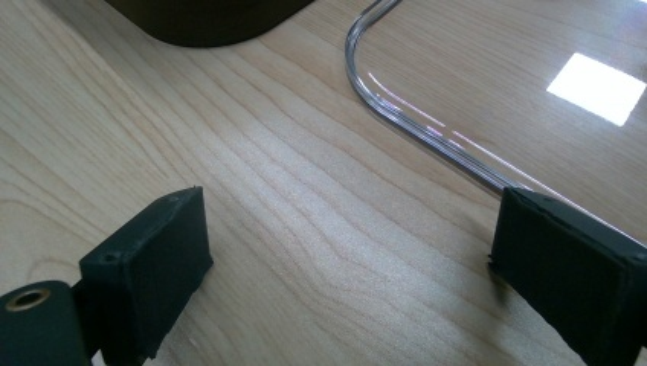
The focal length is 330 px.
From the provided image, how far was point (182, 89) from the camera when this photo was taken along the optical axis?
13.0 cm

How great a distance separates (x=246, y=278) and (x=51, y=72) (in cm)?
12.2

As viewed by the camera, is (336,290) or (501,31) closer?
(336,290)

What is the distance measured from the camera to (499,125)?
119 millimetres

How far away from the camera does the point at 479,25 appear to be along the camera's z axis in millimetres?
143

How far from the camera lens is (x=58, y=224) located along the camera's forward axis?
0.345 feet

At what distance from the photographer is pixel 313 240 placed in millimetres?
101

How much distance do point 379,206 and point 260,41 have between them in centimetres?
8.8

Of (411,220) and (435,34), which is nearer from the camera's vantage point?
(411,220)

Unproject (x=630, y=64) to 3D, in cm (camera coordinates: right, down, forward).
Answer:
(12.2, -4.7, 13.1)

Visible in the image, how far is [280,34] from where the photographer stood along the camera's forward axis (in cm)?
14.3

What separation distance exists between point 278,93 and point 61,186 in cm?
8.1

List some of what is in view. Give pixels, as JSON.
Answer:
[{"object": "clear lid", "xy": [472, 98]}]

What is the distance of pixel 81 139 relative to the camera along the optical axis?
0.120 metres

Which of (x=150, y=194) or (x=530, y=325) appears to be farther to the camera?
(x=150, y=194)

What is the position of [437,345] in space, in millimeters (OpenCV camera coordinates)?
(30, 43, 87)

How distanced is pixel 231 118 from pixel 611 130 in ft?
0.449

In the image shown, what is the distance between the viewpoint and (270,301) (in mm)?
93
